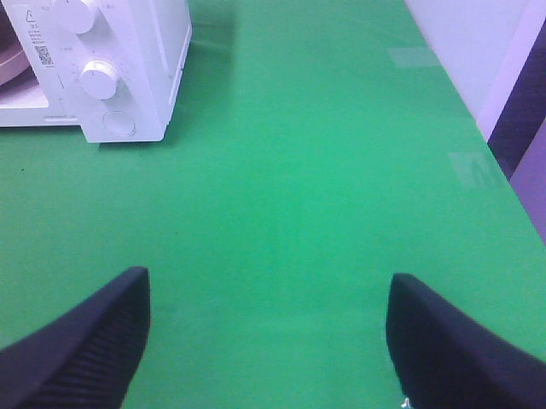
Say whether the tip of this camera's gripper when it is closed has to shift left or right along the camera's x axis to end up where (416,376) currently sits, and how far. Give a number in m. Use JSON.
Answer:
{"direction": "right", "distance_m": 0.034}

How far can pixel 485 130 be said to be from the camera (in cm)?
54.9

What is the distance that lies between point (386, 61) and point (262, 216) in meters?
0.337

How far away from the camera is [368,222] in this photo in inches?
17.36

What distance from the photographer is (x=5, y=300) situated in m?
0.393

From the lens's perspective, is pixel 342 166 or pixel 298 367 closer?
pixel 298 367

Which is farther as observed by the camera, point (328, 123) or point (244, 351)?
point (328, 123)

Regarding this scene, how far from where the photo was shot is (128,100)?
0.468 metres

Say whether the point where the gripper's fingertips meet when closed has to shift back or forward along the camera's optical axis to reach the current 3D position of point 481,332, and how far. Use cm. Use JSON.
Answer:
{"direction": "back", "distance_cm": 3.0}

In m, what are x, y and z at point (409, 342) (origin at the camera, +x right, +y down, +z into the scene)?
(0.034, 0.038, 0.107)

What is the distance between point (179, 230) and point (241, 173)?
0.328ft

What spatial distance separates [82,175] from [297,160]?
250mm

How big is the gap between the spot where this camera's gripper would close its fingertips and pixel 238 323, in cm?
26.8

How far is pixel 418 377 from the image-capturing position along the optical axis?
4.05 inches

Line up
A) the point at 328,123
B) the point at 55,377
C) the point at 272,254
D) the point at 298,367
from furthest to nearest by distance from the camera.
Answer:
the point at 328,123 > the point at 272,254 > the point at 298,367 > the point at 55,377

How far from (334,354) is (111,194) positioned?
29.2 centimetres

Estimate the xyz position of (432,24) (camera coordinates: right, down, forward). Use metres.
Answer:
(0.243, -0.254, 0.662)

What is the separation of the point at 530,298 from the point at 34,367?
0.416 m

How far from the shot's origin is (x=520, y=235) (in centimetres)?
42.7

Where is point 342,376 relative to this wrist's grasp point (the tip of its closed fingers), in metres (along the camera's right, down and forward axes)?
(0.054, 0.117, 0.220)

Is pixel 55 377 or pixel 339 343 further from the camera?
pixel 339 343

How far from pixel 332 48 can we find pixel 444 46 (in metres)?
0.161

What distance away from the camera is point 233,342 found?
1.184ft

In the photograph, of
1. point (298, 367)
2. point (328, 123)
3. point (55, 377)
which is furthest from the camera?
point (328, 123)

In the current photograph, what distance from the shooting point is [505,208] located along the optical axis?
450 mm

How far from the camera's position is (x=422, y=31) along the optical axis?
0.693 meters

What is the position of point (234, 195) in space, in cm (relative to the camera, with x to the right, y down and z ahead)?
(-4.3, 0.7, 47.0)
